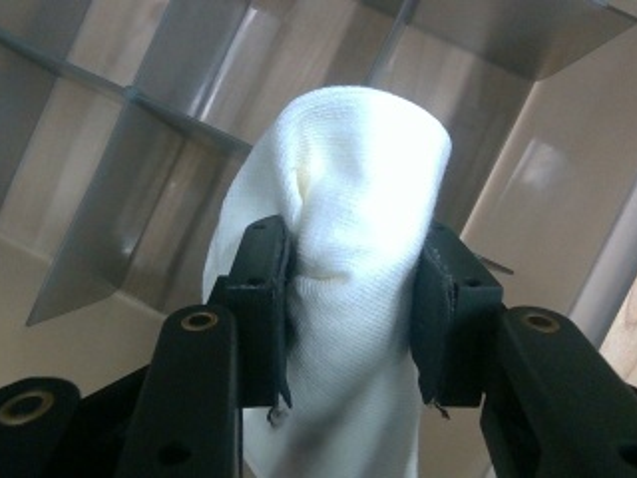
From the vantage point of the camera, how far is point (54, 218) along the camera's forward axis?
0.574ft

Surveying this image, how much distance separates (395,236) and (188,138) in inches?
4.33

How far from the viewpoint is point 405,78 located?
0.170 metres

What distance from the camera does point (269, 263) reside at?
0.084m

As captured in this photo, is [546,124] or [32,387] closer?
[32,387]

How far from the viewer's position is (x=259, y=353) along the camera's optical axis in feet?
0.263

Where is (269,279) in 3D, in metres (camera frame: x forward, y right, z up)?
(0.079, -0.009, -0.007)

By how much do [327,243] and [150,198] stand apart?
10.3 cm

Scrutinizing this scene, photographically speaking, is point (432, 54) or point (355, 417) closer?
point (355, 417)

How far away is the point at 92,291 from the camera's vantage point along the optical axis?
0.154 metres

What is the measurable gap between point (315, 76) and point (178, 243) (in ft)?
0.284

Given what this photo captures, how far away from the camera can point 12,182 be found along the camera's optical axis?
17.4 cm

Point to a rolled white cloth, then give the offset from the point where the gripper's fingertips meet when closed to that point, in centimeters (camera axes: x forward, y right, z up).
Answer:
(351, 200), offset (-2.1, 0.1, 1.6)

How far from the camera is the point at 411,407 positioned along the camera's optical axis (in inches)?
4.07

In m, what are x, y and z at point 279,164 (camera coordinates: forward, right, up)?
(0.103, -0.009, 0.018)

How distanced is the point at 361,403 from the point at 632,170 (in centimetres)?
7.7

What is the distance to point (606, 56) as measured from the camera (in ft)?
0.419

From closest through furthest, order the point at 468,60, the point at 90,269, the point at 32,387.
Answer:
1. the point at 32,387
2. the point at 90,269
3. the point at 468,60
